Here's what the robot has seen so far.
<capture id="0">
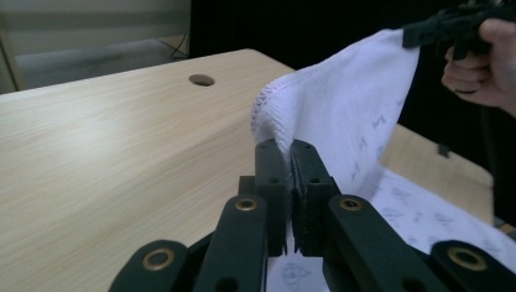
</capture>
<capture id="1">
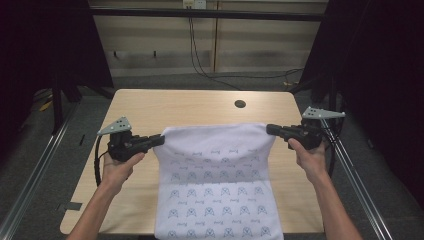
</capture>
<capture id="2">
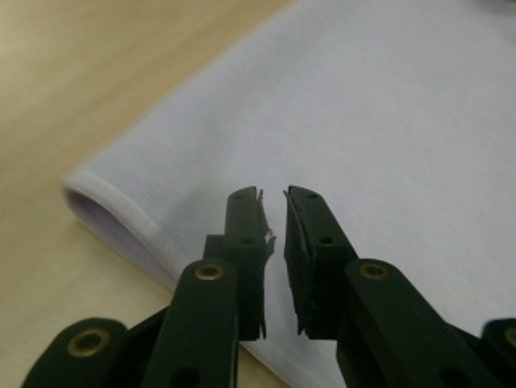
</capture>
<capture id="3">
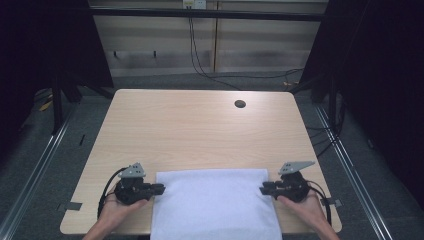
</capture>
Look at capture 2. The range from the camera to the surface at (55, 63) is 0.159 metres.
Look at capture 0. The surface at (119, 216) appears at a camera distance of 0.259 metres.
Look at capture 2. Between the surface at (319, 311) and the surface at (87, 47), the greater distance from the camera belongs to the surface at (87, 47).
